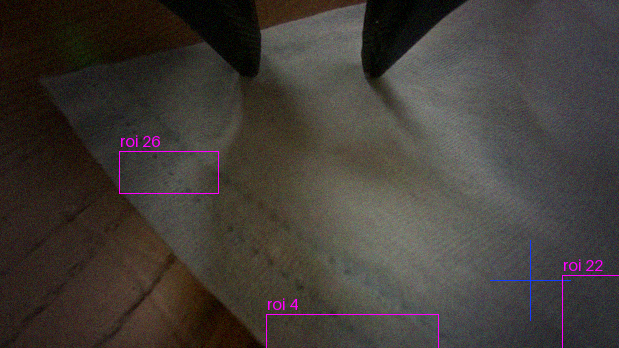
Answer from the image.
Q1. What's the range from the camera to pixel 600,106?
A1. 3.7 inches

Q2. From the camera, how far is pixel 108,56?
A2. 3.7 inches

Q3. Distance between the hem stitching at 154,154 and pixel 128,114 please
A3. 0.6 inches

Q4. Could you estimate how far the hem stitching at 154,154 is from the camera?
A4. 2.7 inches

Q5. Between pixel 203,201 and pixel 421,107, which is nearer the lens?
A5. pixel 203,201

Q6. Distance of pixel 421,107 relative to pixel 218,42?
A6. 2.2 inches

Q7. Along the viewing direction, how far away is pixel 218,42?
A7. 2.7 inches

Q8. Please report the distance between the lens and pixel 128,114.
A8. 3.0 inches

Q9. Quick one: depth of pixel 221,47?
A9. 2.8 inches

